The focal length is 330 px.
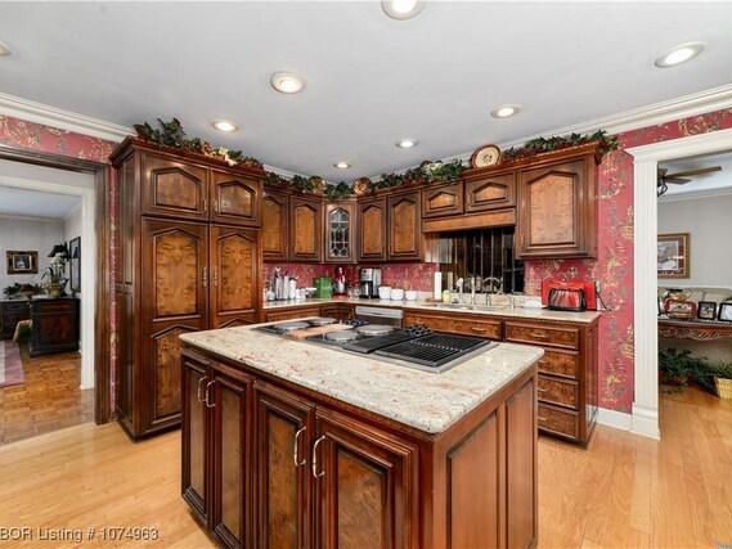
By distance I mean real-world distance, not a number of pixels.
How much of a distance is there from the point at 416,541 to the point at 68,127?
143 inches

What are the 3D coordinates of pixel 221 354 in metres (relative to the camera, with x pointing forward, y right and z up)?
(1.41, -0.62, -0.34)

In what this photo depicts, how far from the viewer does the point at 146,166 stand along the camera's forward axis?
2.49m

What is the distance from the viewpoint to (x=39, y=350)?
16.5 feet

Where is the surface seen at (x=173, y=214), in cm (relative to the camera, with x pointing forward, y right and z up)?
(262, -154, 48)

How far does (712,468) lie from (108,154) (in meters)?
5.11

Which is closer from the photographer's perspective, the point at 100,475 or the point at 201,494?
the point at 201,494

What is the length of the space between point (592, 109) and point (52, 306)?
737 cm

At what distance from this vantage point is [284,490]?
117 cm

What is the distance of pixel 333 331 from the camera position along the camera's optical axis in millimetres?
1784

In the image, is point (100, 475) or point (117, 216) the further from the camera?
point (117, 216)

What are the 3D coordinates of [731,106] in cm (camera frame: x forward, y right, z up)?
(229, 260, 120)

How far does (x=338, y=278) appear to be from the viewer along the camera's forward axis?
4715 mm

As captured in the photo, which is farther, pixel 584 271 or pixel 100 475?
pixel 584 271

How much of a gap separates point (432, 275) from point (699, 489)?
267cm

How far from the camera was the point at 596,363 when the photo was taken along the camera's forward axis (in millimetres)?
2708

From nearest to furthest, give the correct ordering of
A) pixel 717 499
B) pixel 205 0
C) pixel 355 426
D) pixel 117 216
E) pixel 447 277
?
pixel 355 426 → pixel 205 0 → pixel 717 499 → pixel 117 216 → pixel 447 277

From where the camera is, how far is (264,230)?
12.1 ft

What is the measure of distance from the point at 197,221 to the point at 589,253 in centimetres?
324

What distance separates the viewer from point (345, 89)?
7.39 ft

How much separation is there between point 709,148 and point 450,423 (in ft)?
10.1

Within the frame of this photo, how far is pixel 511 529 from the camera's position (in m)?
1.24

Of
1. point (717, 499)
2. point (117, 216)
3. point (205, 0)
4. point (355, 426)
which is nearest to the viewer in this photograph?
point (355, 426)
